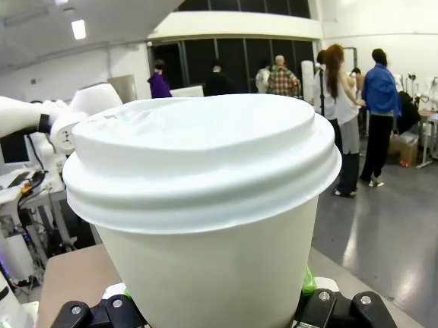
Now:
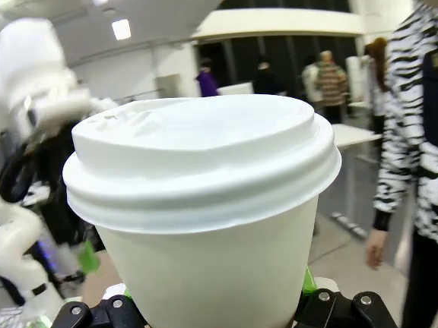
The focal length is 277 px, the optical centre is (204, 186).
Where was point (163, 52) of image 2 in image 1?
[117, 53]
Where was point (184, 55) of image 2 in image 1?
[138, 56]
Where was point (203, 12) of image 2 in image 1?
[163, 13]
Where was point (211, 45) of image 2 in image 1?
[165, 47]
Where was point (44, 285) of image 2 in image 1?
[6, 290]
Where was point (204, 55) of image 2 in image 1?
[157, 57]
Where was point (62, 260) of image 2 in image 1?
[15, 265]
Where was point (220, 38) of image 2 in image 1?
[176, 40]
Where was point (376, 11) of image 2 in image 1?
[334, 17]
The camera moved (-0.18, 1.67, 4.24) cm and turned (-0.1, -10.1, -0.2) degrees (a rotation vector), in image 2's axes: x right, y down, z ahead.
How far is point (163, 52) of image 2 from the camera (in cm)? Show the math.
Same point in image 1: (117, 53)
Lens distortion: too large to triangulate
Depth ≈ 577.6 cm
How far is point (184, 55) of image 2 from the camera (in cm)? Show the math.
Same point in image 1: (138, 56)
Lens distortion: too large to triangulate
Depth ≈ 583.4 cm
